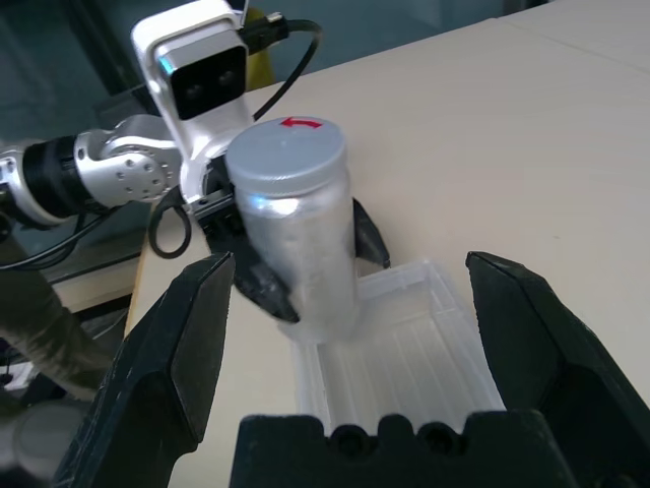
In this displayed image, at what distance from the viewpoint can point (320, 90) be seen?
2.023 feet

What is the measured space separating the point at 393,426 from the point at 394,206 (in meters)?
0.30

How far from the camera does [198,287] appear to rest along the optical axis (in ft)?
0.31

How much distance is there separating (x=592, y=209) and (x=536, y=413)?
29.1cm

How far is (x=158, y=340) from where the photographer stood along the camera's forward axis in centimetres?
8.0

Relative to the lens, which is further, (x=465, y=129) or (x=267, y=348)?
(x=465, y=129)

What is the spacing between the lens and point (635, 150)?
33.1cm

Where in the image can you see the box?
[406,347]

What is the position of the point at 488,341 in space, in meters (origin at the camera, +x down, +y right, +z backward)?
(0.027, 0.046, -0.108)

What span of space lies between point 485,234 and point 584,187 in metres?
0.09

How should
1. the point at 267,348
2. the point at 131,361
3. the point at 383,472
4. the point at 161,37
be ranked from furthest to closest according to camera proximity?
the point at 267,348
the point at 161,37
the point at 131,361
the point at 383,472

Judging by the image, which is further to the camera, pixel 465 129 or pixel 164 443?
pixel 465 129

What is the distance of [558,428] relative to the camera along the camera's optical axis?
3.07 inches

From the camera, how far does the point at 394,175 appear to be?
1.282ft

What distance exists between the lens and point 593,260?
258mm

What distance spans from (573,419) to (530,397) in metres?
0.01

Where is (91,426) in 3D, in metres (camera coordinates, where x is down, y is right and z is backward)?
(0.030, -0.037, -0.065)

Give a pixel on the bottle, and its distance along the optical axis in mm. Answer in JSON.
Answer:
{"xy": [295, 229], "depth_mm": 164}

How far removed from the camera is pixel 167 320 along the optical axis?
85mm
